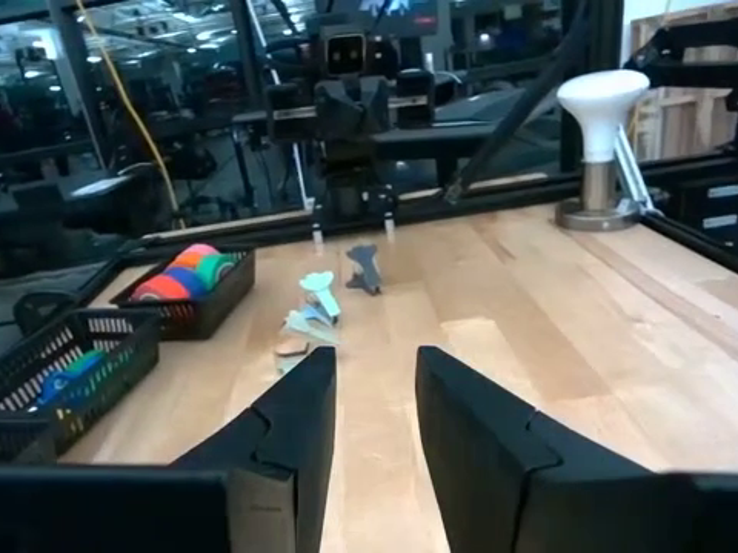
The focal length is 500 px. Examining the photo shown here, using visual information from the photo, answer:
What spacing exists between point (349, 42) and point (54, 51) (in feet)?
10.989

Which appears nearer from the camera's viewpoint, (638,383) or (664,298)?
(638,383)

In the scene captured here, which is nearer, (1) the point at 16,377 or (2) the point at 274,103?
(1) the point at 16,377

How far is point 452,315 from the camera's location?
0.485 meters

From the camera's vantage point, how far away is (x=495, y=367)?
39.8cm

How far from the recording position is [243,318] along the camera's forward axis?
1.750 feet

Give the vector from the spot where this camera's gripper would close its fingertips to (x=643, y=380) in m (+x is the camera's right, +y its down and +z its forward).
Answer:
(0.192, 0.053, 0.256)

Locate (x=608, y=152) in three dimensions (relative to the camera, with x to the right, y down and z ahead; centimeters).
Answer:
(28.5, -14.8, 62.2)

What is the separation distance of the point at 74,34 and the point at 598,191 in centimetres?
313.6

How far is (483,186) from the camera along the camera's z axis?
0.797m

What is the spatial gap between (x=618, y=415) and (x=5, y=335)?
3115 millimetres

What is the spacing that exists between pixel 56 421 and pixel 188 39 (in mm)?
3226

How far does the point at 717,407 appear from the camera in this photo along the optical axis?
0.333 metres

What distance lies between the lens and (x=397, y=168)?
3.837ft

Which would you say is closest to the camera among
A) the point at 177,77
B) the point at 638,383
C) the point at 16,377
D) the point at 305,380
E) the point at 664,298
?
the point at 305,380

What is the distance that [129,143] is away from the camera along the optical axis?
252.6 centimetres

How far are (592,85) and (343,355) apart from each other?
424 millimetres

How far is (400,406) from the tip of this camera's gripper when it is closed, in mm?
271

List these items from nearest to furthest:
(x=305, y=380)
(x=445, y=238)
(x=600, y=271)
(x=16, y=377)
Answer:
(x=305, y=380), (x=16, y=377), (x=600, y=271), (x=445, y=238)

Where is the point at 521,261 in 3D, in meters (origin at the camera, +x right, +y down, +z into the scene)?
(0.172, -0.016, 0.580)

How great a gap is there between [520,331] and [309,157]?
41.7 cm

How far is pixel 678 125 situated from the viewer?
3.147m

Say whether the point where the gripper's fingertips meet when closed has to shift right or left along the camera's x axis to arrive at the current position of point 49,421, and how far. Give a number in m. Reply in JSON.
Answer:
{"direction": "left", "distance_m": 0.214}

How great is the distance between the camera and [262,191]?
10.857 ft

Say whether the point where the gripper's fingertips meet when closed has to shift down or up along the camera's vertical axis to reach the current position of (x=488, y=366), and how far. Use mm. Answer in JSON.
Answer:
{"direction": "down", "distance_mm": 51}

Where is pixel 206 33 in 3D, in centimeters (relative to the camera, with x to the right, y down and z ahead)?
(-100.3, -150.2, 299.4)
